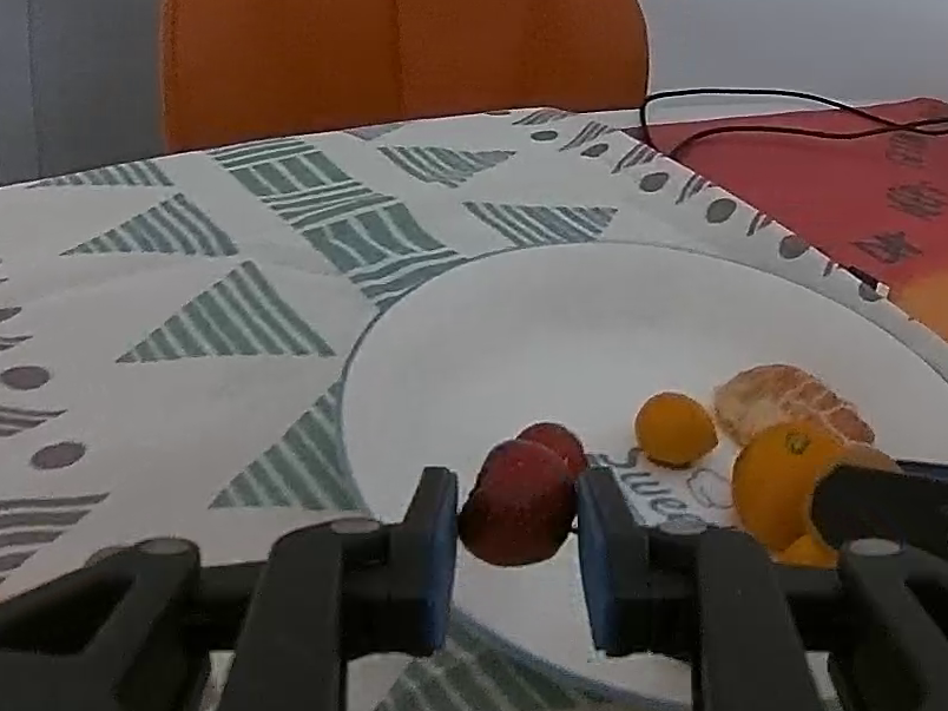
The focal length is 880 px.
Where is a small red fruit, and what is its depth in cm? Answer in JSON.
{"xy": [520, 506], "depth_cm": 13.7}
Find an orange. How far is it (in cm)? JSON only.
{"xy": [678, 432], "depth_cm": 27.4}
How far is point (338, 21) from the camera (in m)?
0.714
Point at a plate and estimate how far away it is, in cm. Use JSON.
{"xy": [566, 330], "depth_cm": 31.4}
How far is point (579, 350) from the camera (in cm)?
31.2
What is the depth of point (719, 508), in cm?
26.7
